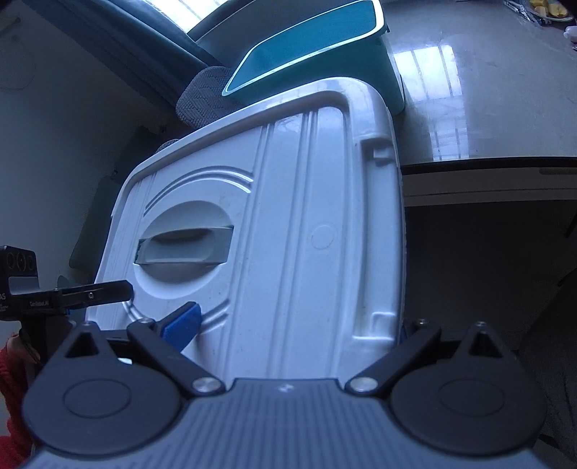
How much distance separates the camera from pixel (125, 145)? Use millimetres. Just the number. 1295
Can you tell how far pixel (137, 163) is from the camera? Use millimetres. Just the number. 1321
Is pixel (417, 93) nearer to the camera than pixel (212, 384), or the other way round? pixel (212, 384)
depth check: pixel (402, 71) vs pixel (93, 98), which is farther pixel (93, 98)
Tell me how far into the scene pixel (91, 126) sits, measured from the camera. Use millimetres. Just the number. 1124
Find the distance between pixel (125, 145) and pixel (417, 93). Use millimetres. Just the number. 1527
